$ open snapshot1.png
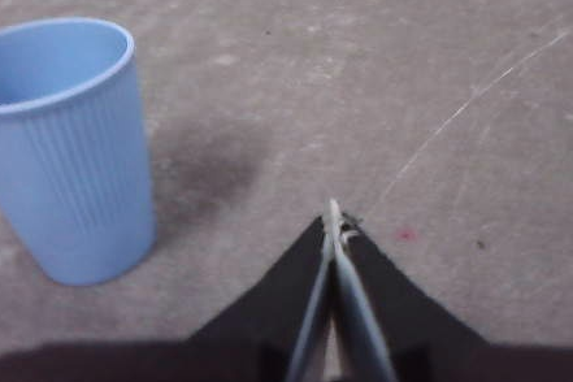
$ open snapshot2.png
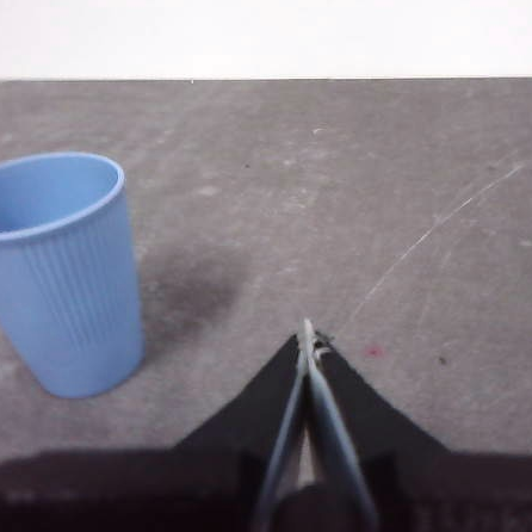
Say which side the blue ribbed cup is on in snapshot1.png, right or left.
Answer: Left.
